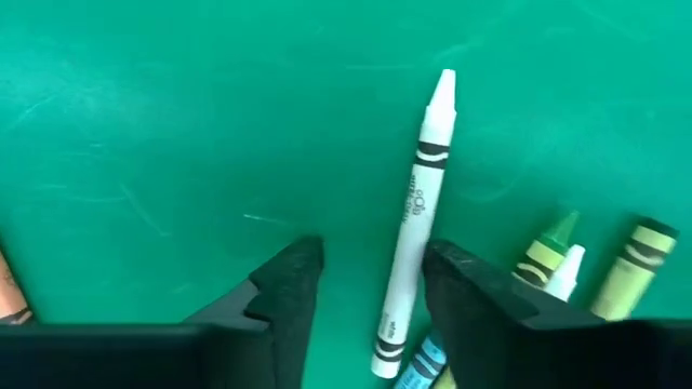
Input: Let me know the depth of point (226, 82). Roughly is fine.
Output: Depth: 4 inches.
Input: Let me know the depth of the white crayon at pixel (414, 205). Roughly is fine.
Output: Depth: 4 inches.
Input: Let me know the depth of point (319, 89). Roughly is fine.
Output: Depth: 4 inches.
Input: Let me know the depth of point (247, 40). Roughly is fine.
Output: Depth: 4 inches.
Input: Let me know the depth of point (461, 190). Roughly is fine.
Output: Depth: 4 inches.
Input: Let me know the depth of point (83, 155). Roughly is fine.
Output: Depth: 4 inches.
